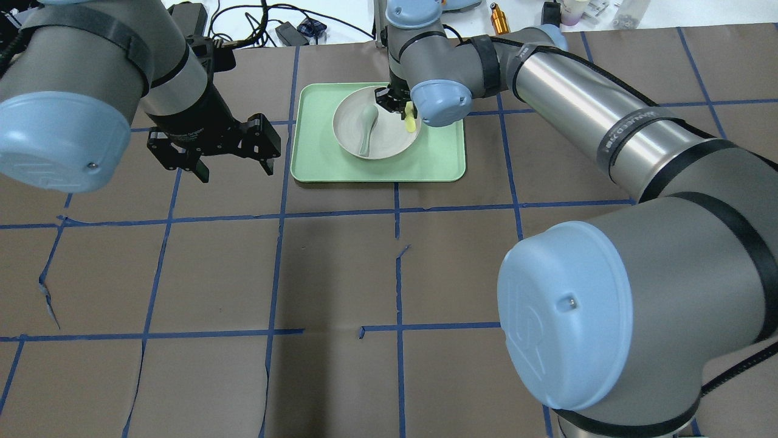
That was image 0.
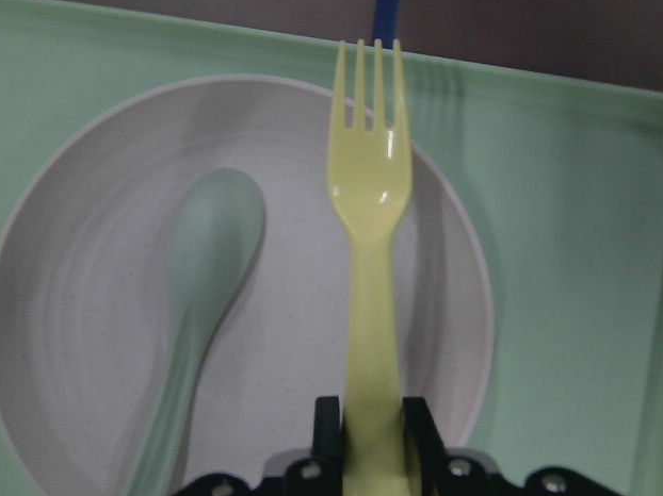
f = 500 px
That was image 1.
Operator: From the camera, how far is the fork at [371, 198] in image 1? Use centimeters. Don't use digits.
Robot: seventeen centimetres
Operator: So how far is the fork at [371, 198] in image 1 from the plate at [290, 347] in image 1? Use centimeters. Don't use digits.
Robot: eight centimetres
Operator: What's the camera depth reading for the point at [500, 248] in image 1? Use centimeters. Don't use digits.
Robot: twenty-two centimetres
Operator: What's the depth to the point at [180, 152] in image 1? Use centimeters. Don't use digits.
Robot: twenty-two centimetres
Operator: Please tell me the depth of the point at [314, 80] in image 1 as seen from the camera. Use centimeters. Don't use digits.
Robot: twenty-three centimetres
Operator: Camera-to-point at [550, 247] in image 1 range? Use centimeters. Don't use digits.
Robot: twenty-two centimetres
